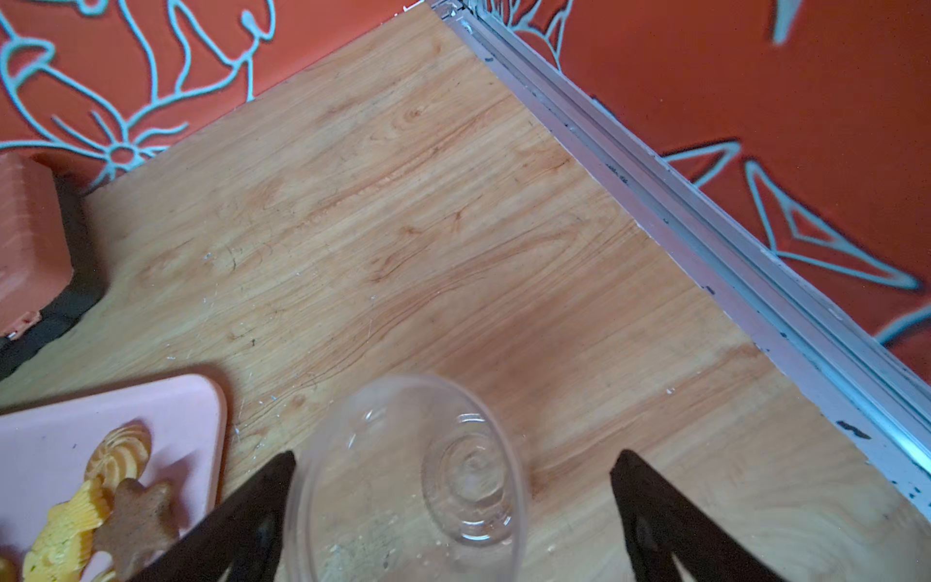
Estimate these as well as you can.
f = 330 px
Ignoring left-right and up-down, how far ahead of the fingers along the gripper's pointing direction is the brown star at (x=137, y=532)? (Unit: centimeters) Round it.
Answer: Roughly 5 centimeters ahead of the tips.
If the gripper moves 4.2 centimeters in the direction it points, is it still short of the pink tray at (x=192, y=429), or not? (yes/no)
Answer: yes
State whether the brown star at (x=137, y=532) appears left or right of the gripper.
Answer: From what I can see, left.
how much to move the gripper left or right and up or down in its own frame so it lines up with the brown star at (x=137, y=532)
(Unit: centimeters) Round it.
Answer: Shift 19 centimeters left and 12 centimeters down.
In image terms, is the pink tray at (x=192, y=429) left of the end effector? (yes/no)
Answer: yes
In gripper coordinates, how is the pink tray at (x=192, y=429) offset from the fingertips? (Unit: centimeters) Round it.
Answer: Move 19 centimeters left, 10 centimeters down and 10 centimeters forward.
